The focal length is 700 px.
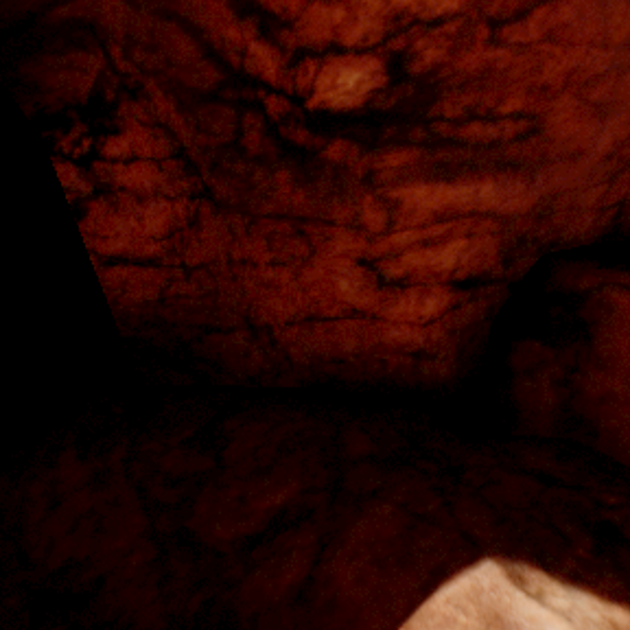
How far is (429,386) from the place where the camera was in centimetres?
743

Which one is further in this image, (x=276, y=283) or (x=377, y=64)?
(x=276, y=283)

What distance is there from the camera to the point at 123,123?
6.23m

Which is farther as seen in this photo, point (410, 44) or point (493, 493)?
point (493, 493)

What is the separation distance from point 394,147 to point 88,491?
4029mm

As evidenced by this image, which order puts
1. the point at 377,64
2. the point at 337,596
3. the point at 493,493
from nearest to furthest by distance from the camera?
the point at 337,596 < the point at 377,64 < the point at 493,493

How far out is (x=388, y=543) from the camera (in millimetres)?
5343

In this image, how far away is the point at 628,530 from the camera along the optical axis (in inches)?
225

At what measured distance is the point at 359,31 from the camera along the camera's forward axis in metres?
5.26

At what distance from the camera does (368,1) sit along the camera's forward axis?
5.13 m

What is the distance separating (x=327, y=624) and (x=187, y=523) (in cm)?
155

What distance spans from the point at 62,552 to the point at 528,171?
513cm

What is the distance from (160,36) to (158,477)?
3.90 metres

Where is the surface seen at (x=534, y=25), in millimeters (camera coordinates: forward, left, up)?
(5416, -1743, 2330)

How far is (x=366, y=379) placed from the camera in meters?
7.43

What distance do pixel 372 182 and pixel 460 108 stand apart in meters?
0.95

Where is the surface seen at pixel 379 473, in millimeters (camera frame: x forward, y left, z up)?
(6148, -516, -1269)

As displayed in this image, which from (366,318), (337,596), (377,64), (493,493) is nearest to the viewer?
(337,596)

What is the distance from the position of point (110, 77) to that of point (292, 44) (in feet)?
5.89

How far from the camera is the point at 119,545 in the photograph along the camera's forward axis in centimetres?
586

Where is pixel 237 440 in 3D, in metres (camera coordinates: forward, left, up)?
(6.63, 0.74, -1.10)

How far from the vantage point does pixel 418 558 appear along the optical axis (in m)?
5.26
